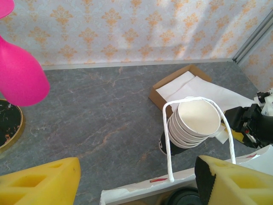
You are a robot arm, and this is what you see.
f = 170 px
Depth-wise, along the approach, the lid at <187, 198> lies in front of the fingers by 0.108 meters.
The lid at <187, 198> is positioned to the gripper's right.
